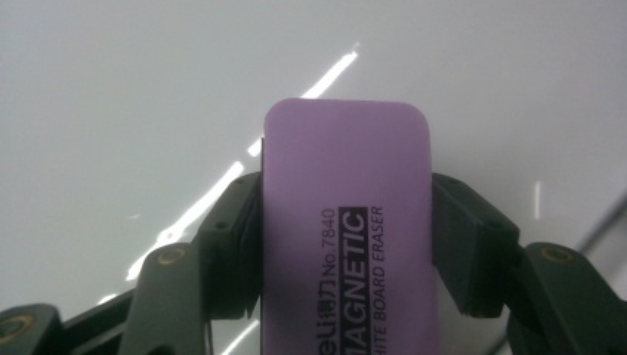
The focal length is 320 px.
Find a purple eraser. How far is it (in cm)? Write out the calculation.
Position in the image: (349, 299)
Edge pixels: (265, 227), (429, 227)
Span in pixels = 429 − 265 = 164 px
Actual span ≈ 4.4 cm
Distance from the camera = focal length × actual span ÷ span in pixels = 320 × 4.4 ÷ 164 = 8.6 cm
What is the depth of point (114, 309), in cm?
6.2
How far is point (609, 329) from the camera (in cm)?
4.7
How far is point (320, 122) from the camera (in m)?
0.089
